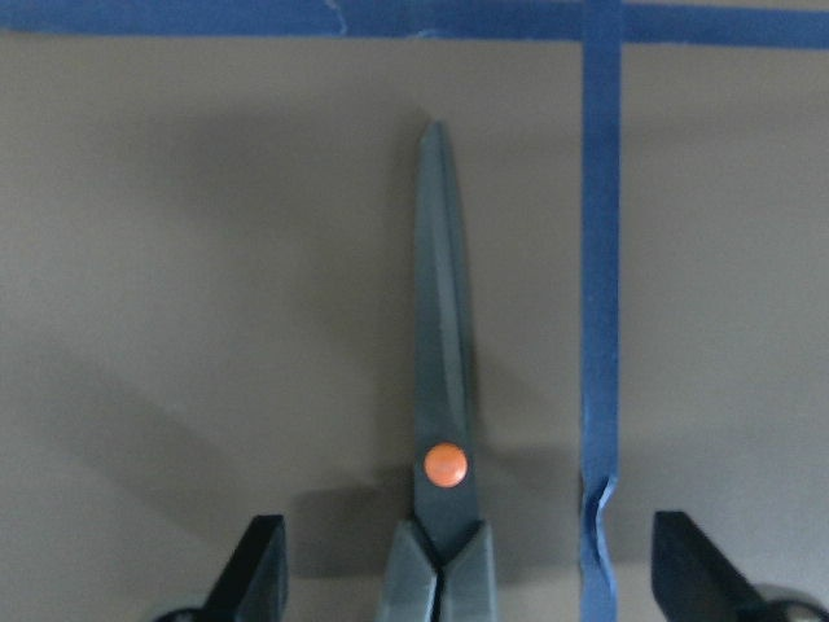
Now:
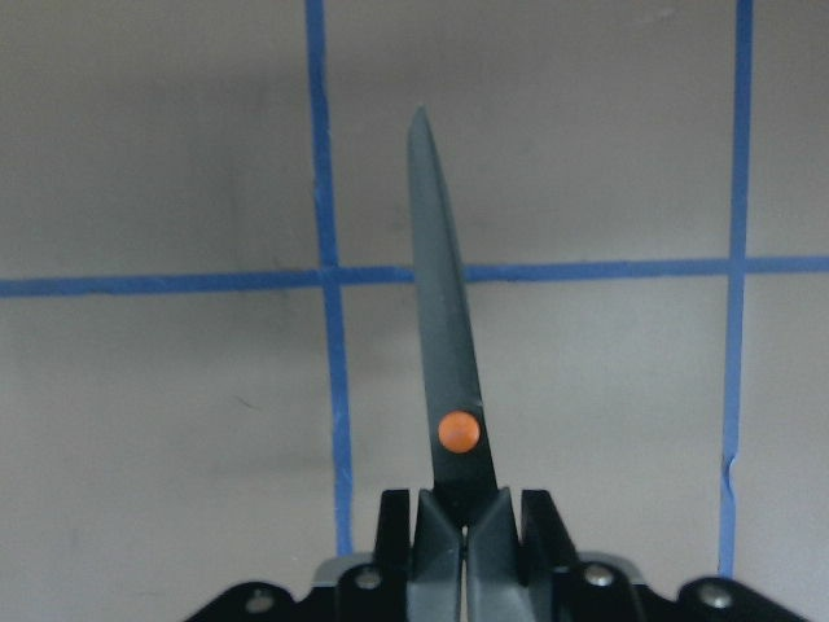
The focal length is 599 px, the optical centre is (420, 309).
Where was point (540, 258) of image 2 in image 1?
out of view
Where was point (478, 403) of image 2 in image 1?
moved
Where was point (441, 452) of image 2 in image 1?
moved
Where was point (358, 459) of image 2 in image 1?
out of view
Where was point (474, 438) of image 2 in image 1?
moved
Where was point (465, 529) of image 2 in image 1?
moved
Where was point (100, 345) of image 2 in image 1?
out of view
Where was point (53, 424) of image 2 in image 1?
out of view
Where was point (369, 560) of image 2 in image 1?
on the gripper
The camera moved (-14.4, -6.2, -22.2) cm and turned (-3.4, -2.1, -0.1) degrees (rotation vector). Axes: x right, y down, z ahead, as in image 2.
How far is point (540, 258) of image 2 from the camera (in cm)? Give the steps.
In image 1: out of view, so can't triangulate
Depth ≈ 35.6 cm
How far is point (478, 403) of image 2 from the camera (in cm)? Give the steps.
In image 1: it moved, so can't triangulate
Depth ≈ 15.7 cm
